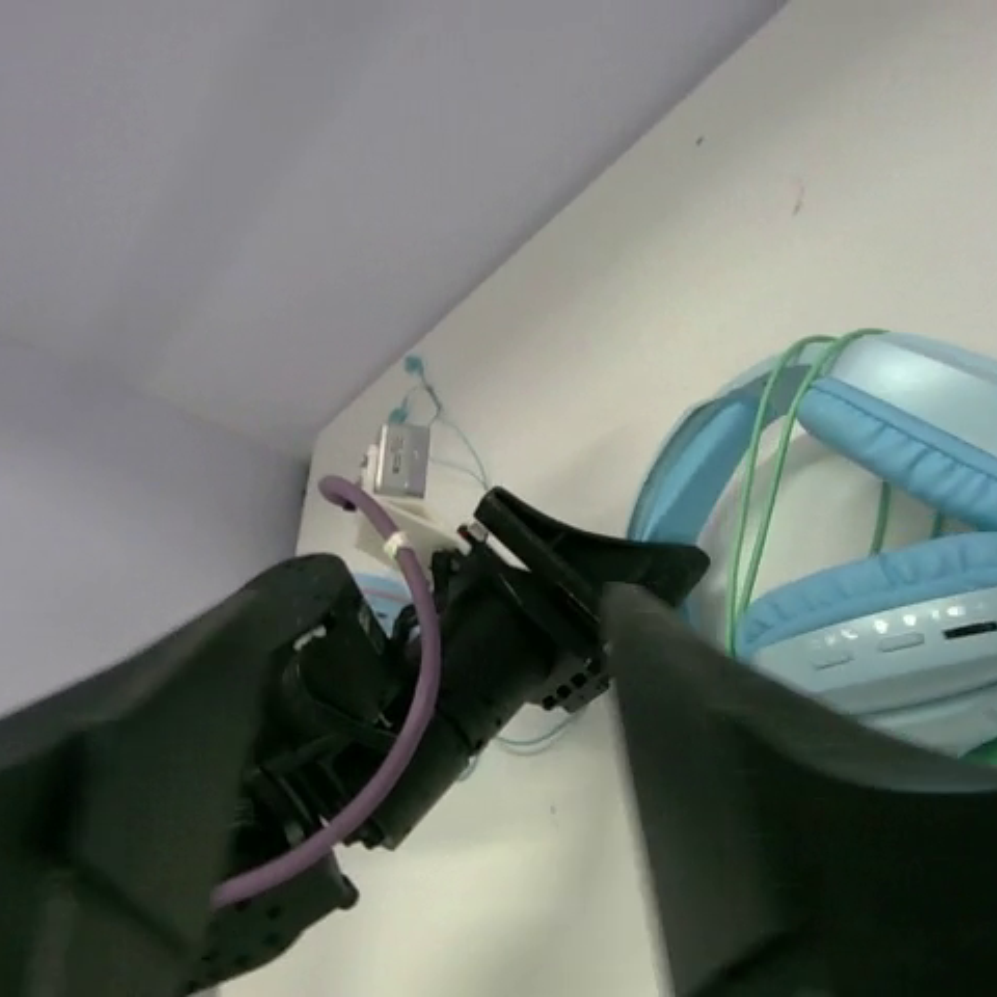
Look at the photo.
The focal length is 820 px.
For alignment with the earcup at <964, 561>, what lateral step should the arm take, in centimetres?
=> right: 16.0 centimetres
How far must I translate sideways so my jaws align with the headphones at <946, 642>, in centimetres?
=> right: 15.0 centimetres
